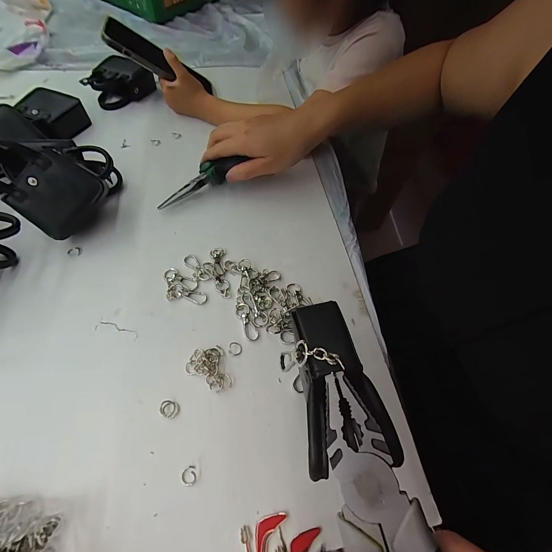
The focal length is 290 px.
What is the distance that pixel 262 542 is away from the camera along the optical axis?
0.20 meters

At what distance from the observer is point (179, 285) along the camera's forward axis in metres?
0.30

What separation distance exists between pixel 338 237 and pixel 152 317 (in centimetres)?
22.7

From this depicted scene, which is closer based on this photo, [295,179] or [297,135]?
[297,135]

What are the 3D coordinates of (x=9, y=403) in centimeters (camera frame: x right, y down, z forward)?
(-21.9, 10.5, 23.7)

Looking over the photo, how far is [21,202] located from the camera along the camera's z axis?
0.919 feet

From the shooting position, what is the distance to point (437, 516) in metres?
0.21

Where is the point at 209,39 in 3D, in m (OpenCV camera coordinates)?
(-0.139, -0.497, 0.607)

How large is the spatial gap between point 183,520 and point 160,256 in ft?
0.77

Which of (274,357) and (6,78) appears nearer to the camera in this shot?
(274,357)

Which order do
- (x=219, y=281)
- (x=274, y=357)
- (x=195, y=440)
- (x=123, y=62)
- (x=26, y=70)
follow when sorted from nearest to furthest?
(x=195, y=440), (x=274, y=357), (x=219, y=281), (x=123, y=62), (x=26, y=70)

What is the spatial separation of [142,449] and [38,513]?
0.234ft

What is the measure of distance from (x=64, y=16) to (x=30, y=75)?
29.7 cm

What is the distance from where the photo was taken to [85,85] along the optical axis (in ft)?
1.39

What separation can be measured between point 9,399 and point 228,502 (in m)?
0.20

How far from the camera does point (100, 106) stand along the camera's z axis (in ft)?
1.47

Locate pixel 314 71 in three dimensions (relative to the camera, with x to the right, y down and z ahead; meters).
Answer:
(0.063, -0.336, 0.476)

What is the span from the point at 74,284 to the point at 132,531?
220 mm

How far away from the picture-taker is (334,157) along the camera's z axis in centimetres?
40.2

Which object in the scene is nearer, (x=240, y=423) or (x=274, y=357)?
(x=240, y=423)

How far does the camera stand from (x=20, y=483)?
0.689ft

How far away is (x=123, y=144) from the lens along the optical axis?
41.4 cm

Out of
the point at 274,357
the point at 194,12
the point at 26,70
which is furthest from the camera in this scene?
the point at 194,12
